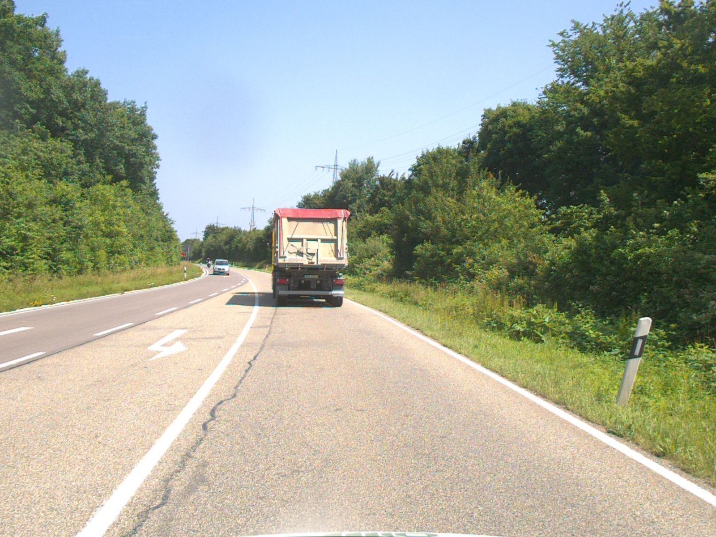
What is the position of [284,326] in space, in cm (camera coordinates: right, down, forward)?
(-181, 135, 1777)

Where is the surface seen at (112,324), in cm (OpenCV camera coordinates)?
(-587, 128, 1721)

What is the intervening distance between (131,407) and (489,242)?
26.8 m

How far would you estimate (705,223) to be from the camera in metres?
18.6

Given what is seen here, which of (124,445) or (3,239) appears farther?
(3,239)

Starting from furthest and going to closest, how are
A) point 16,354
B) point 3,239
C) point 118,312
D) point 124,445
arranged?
point 3,239, point 118,312, point 16,354, point 124,445

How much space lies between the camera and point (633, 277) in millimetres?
18136

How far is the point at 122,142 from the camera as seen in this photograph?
72479 mm

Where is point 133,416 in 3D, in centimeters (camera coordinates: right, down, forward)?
(-222, 139, 708)

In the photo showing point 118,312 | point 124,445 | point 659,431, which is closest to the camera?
point 124,445

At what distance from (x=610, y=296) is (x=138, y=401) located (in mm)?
14354

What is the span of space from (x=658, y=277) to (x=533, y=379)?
360 inches

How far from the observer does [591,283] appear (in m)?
20.3

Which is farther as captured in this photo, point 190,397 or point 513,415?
point 190,397

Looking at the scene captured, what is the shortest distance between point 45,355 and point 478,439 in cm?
781

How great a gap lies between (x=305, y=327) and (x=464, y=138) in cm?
5223

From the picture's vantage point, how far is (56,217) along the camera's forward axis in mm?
37261

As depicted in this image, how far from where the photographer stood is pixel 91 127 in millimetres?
70927

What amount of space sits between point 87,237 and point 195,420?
139ft

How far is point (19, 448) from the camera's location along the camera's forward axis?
18.9 feet

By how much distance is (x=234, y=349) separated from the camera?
1283 centimetres

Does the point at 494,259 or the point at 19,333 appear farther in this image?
the point at 494,259

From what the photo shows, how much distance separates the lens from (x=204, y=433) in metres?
6.57
